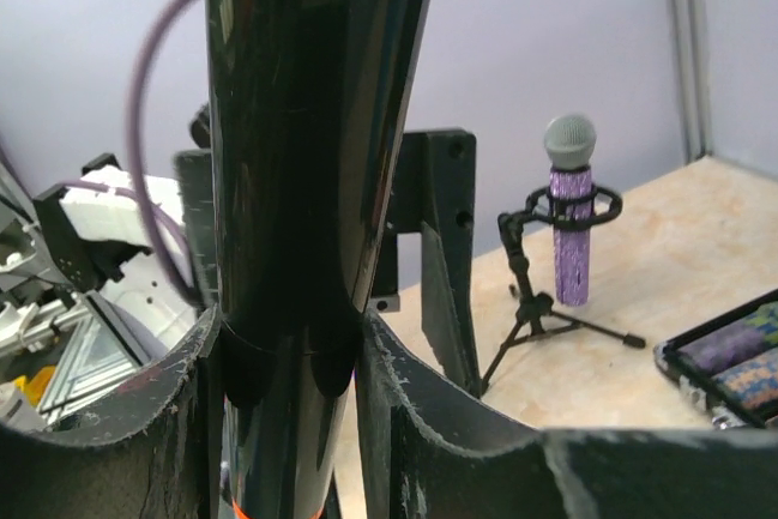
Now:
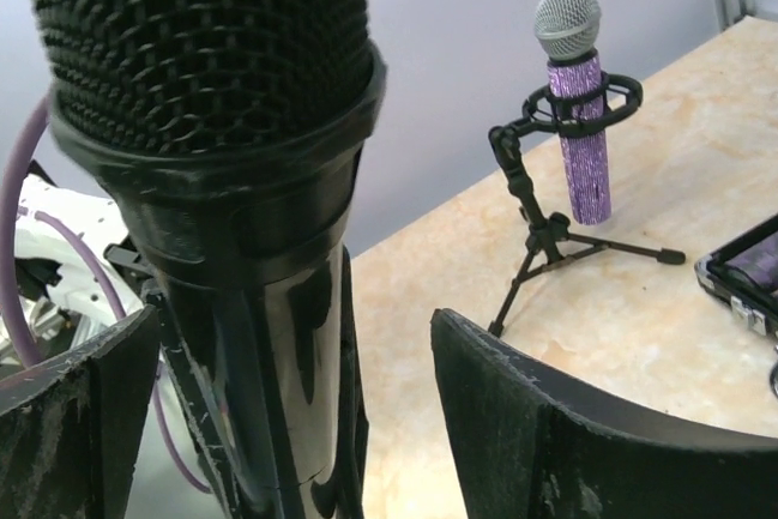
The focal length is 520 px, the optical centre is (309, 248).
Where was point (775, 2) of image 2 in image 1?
[729, 148]
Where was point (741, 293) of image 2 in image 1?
[688, 374]
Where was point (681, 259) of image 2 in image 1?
[642, 344]
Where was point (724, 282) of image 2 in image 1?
[676, 364]
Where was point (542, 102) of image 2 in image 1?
[542, 199]
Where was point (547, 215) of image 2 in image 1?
[535, 292]
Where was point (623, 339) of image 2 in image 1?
[591, 405]
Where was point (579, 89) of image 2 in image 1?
[573, 193]
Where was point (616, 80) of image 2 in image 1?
[603, 191]
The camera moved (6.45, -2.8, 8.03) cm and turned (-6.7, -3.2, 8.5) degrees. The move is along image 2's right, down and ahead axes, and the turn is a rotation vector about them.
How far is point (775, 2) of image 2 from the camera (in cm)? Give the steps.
Same point in image 1: (729, 148)
Lens distortion: small
Corrected for the turn = (729, 148) rotated by (6.7, 3.2, -8.5) degrees = (771, 7)
Parallax in y = 7 - 2 = 5 px, too small to triangulate
Depth ≈ 66.3 cm
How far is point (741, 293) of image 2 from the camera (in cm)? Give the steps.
Same point in image 1: (688, 374)
Lens distortion: small
Corrected for the turn = (688, 374) rotated by (6.7, 3.2, -8.5) degrees = (739, 255)
Parallax in y = 255 - 293 = -38 px
Pixels from centre = 255 - 248 = 7 px
Depth = (focal length · move down - pixels from centre · move ahead) / parallax = (520 · (-2.8) - 7 · 8.03) / (-38) = (-1456 - 56.21) / (-38) = -1512.21 / (-38) = 39.8 cm
